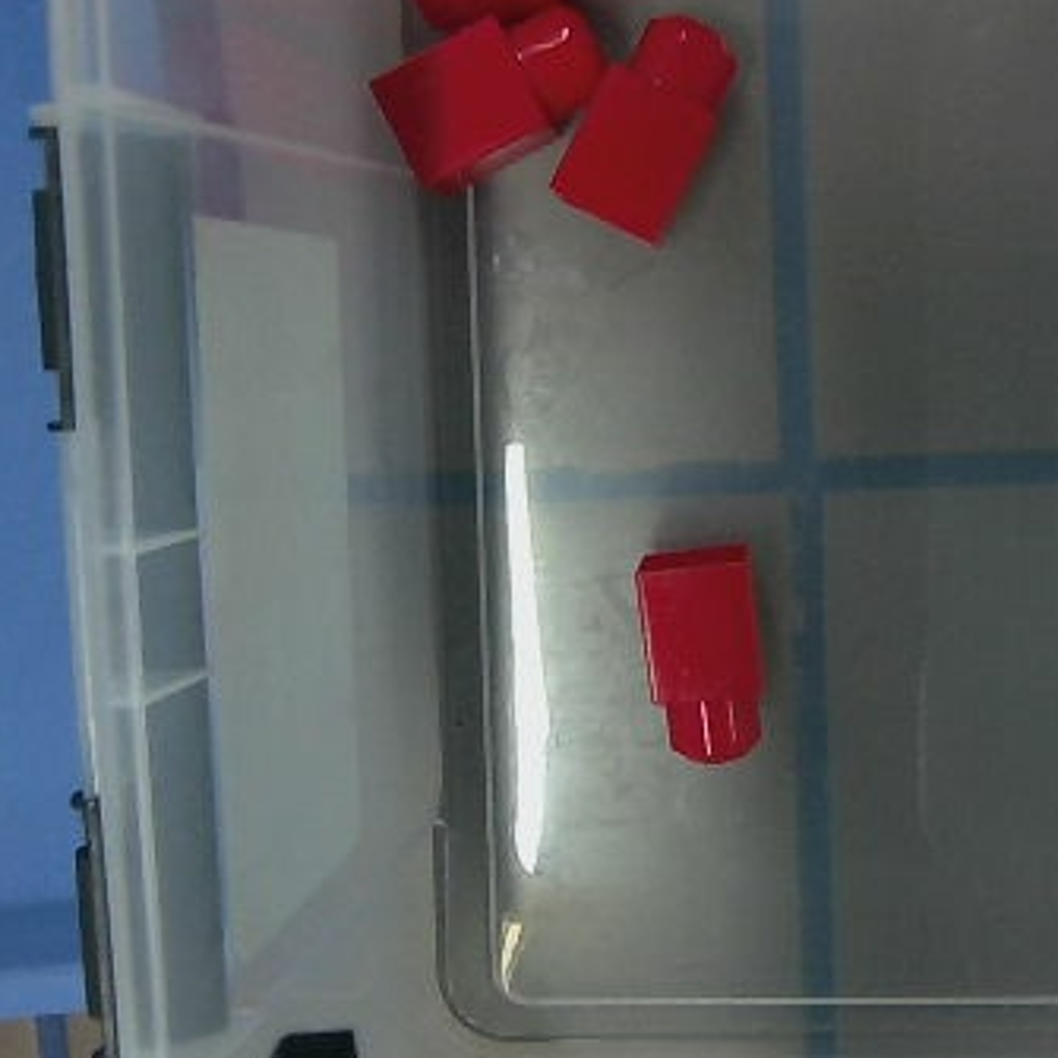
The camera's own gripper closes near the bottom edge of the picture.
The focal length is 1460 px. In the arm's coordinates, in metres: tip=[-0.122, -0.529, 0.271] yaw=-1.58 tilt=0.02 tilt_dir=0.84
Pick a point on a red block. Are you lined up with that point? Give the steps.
Red block: pixel (699, 620)
Where the gripper would land: (751, 655)
Error right in the picture ≈ -0.014 m
Error up in the picture ≈ 0.010 m
Picture right, in the arm's axes = (cos(yaw), sin(yaw)) = (cos(-1.58), sin(-1.58)) = (-0.009, -1.000)
Picture up, in the arm's axes = (-sin(yaw), cos(yaw)) = (1.000, -0.009)
Move = error right · picture right + error up · picture up = -0.014 · (-0.009, -1.000) + 0.010 · (1.000, -0.009) = (0.010, 0.014) m
Goal = tip + move = (-0.122, -0.529) + (0.010, 0.014) = (-0.112, -0.515) m
Length of the move = √(0.010² + 0.014²) = 0.017 m
Lined up (within 0.02 m)? 0.017 < 0.02, so yes
